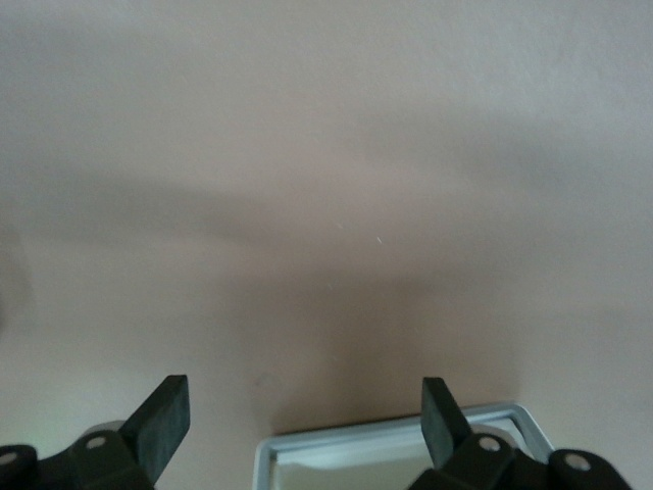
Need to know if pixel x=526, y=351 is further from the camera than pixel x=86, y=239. Yes.
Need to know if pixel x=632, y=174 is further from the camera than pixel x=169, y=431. Yes.
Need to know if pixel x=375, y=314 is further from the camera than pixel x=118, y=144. Yes.
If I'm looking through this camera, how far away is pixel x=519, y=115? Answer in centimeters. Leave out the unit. 28.9
